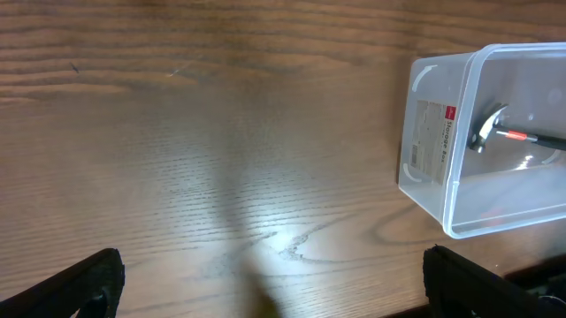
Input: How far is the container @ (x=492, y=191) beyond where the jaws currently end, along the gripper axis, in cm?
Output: 28.9 cm
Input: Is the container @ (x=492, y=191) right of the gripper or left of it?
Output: right
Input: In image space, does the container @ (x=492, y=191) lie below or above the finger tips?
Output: above
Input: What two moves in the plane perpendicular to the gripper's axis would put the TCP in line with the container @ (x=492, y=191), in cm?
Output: 30.8 cm right, 15.4 cm down
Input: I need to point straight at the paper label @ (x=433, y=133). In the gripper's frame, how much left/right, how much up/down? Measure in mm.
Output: 151 mm right, 30 mm down
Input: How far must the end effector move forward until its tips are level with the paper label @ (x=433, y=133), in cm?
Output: 20.2 cm
